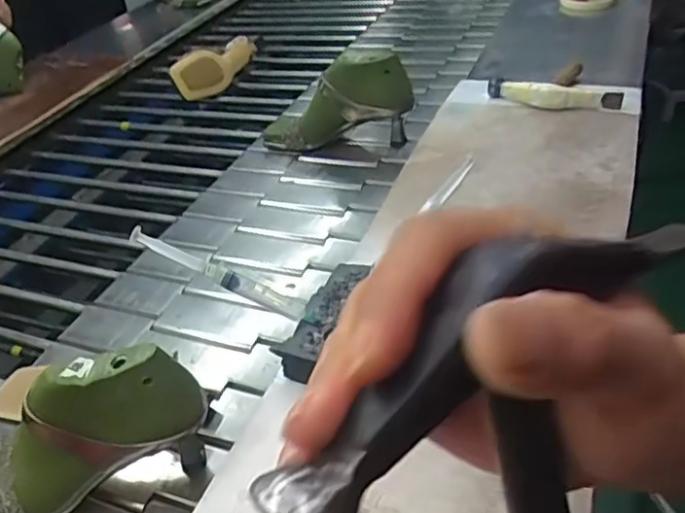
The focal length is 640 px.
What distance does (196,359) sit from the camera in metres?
0.637

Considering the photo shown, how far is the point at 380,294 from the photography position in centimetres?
16.0

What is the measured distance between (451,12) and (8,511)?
1.355 m

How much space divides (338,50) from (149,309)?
846mm

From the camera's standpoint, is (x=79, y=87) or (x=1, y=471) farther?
(x=79, y=87)

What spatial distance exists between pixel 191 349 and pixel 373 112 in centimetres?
44.8

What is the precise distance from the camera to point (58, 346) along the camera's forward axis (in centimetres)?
67.7

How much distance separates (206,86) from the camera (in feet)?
3.852

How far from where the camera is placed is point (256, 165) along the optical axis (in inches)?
38.22

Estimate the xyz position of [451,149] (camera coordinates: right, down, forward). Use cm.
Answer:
(13.6, -13.4, 81.8)

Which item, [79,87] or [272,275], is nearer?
[272,275]

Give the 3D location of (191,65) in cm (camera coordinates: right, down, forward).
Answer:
(-27.3, -34.2, 115.0)

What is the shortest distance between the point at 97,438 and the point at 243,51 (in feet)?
3.265

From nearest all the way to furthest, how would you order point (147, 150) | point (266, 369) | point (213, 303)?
point (266, 369) < point (213, 303) < point (147, 150)

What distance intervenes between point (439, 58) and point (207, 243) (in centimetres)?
64.2

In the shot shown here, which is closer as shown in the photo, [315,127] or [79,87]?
[315,127]

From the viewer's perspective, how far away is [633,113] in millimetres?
835

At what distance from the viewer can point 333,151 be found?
3.112ft

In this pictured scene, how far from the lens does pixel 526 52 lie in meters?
1.157

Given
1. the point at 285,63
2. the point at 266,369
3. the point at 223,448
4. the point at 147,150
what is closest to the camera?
the point at 223,448

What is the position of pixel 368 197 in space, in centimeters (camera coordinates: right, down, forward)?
(3.3, -7.7, 85.1)

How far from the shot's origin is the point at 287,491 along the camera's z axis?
149mm

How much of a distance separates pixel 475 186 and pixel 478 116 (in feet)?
0.661
